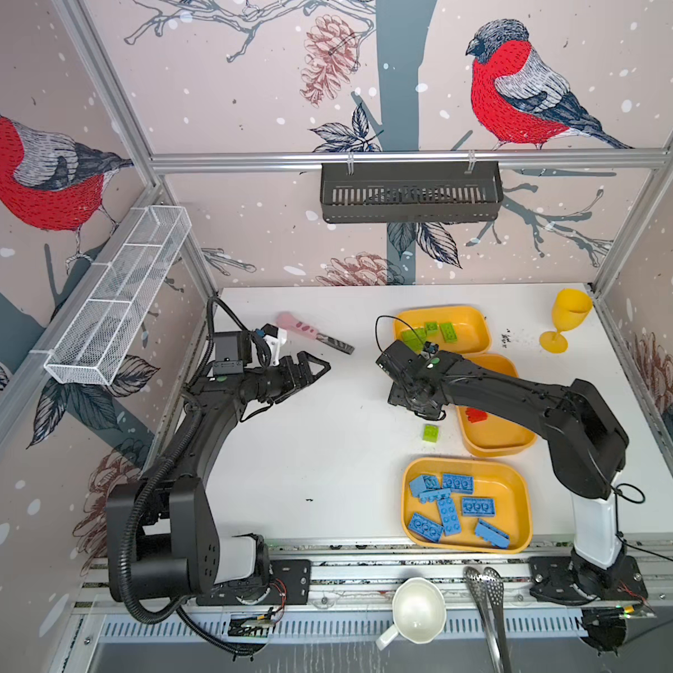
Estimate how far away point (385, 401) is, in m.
0.997
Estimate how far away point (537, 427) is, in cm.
54.0
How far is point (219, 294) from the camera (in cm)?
127.5
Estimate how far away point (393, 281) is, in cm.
128.1
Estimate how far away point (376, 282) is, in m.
1.284
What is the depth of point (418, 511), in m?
0.821
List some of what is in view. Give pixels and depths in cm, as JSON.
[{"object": "blue brick", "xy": [473, 506], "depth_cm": 81.3}, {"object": "blue brick upright", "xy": [450, 522], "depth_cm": 79.9}, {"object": "blue roof-shaped brick", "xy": [419, 484], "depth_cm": 83.1}, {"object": "blue brick bottom vertical", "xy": [431, 496], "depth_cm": 82.3}, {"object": "blue brick left horizontal", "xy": [421, 525], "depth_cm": 79.0}]
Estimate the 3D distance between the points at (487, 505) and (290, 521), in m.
0.397
